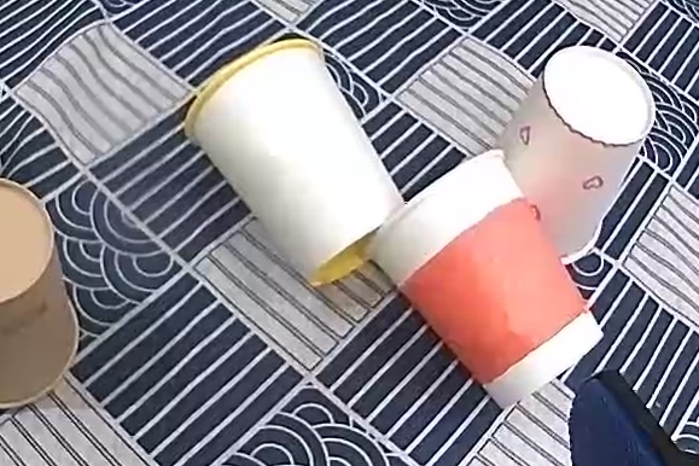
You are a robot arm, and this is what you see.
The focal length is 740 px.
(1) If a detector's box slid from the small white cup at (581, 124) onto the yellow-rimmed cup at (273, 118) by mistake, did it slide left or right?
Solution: Left
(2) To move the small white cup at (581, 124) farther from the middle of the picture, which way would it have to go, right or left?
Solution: Right
